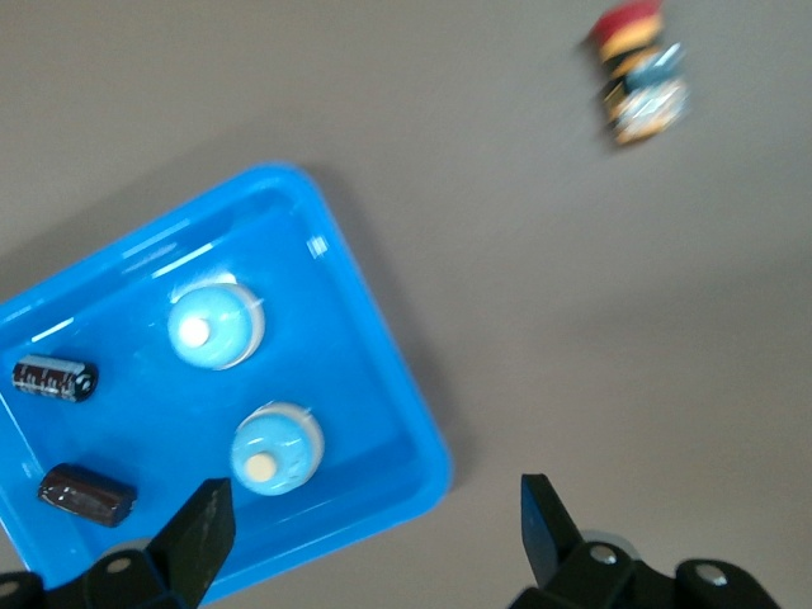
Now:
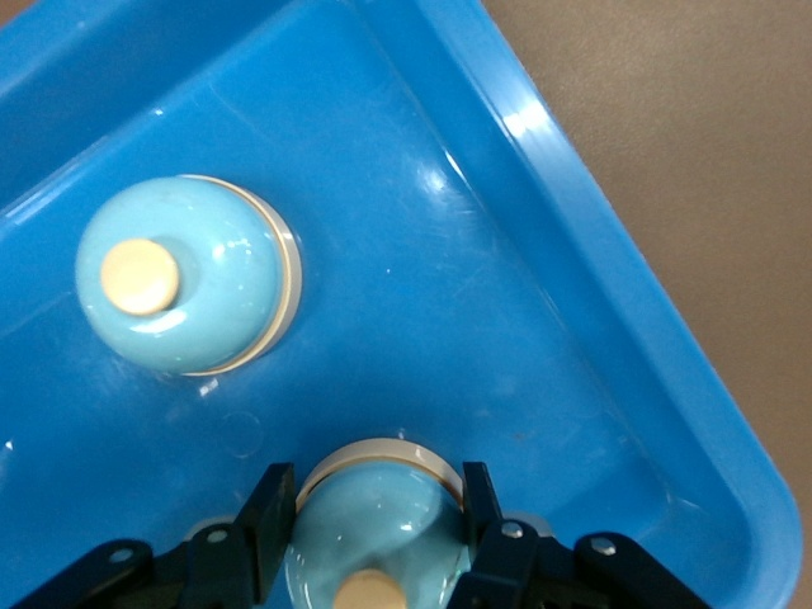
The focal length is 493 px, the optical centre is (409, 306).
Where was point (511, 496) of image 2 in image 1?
[343, 442]
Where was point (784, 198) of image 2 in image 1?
[483, 325]
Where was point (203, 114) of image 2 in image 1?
[224, 250]
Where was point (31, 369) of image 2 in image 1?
[134, 353]
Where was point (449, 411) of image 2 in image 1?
[319, 399]
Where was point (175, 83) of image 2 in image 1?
[213, 236]
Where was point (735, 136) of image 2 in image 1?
[464, 293]
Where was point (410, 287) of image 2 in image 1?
[307, 341]
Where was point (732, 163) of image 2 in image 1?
[461, 305]
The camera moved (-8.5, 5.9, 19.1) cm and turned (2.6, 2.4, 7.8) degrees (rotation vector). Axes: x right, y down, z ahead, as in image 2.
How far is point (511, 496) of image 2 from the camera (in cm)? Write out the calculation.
Match in image 1: (343, 442)
Lens distortion: small
With the camera's turn undone = (343, 442) rotated by (-2.6, -2.4, -7.8) degrees = (342, 477)
Parallax in x = 342 − 511 = -169 px
Pixels from centre = 342 − 409 = -67 px
Depth = (focal length × move right − pixels from centre × move ahead) ÷ parallax = (493 × (-8.5) − (-67) × 19.1) ÷ (-169) = (-4190.5 − (-1279.7)) ÷ (-169) = -2910.8 ÷ (-169) = 17.2 cm
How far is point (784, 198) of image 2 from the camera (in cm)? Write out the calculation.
Match in image 1: (483, 325)
Lens distortion: small
With the camera's turn undone = (483, 325) rotated by (-2.6, -2.4, -7.8) degrees = (466, 338)
Parallax in x = 466 − 784 = -318 px
Pixels from centre = 466 − 409 = 57 px
Depth = (focal length × move right − pixels from centre × move ahead) ÷ parallax = (493 × (-8.5) − 57 × 19.1) ÷ (-318) = (-4190.5 − 1088.7) ÷ (-318) = -5279.2 ÷ (-318) = 16.6 cm
